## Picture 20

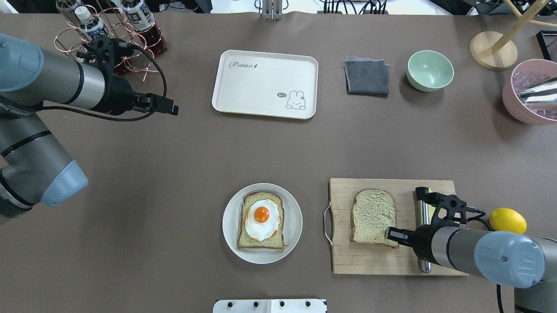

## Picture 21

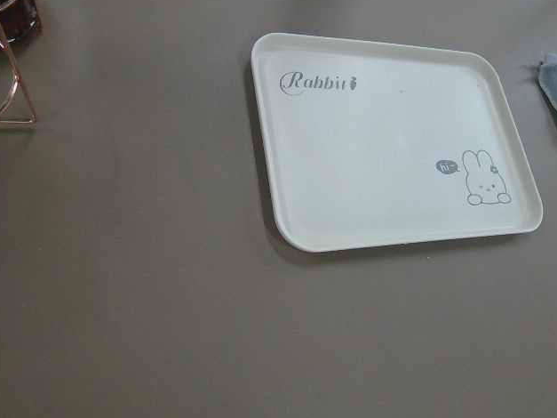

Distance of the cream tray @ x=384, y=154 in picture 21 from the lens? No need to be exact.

0.42 m

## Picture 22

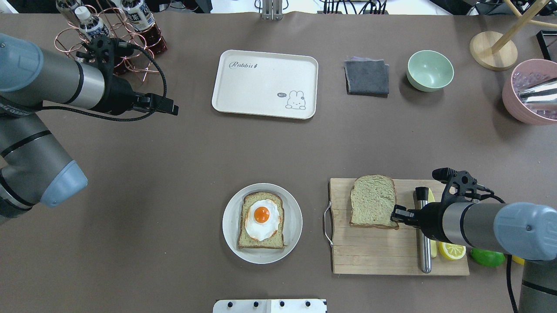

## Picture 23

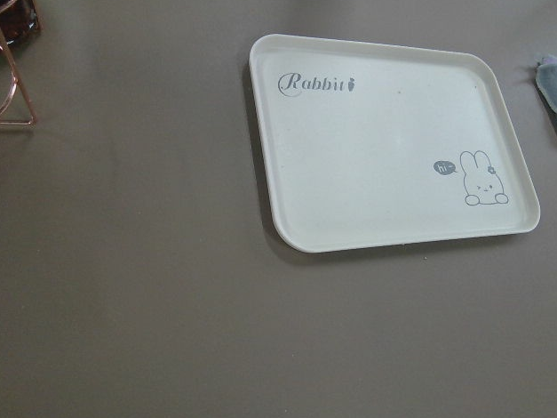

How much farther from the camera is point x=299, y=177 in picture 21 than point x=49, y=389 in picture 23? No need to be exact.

0.11 m

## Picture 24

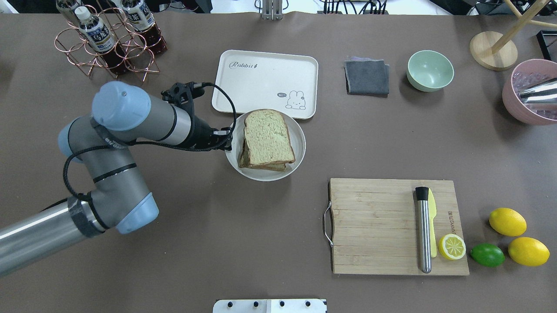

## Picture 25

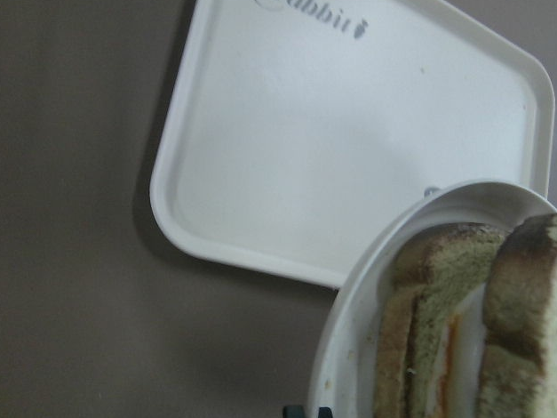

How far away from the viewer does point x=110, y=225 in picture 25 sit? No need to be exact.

0.22 m

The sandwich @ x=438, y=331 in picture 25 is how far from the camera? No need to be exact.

0.17 m

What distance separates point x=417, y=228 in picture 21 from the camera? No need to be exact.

0.40 m

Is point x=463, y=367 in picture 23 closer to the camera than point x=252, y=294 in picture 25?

no

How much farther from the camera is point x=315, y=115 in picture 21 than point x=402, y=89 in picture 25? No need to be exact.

0.10 m

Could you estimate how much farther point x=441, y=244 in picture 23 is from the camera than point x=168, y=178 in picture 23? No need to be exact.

0.07 m

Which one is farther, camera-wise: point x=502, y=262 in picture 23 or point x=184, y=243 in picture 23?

point x=502, y=262 in picture 23

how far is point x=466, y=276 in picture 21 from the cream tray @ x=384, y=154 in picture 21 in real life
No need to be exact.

0.14 m

